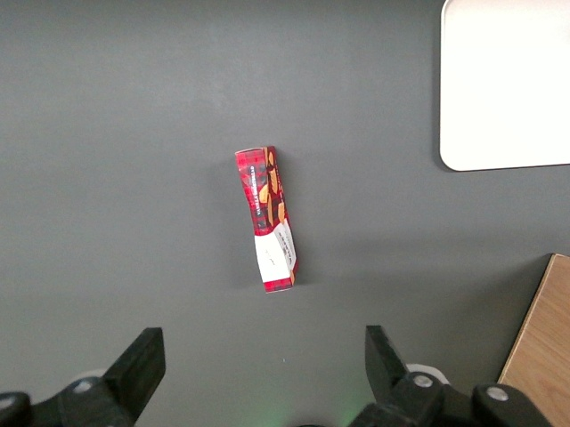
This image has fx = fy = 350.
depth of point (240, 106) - 55.4 cm
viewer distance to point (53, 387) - 69.4 cm
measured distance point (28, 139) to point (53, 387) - 49.0 cm
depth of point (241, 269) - 61.3 cm
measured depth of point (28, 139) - 58.6 cm
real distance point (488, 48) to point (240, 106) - 38.4 cm
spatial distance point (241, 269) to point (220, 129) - 24.2 cm
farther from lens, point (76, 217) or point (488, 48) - point (76, 217)
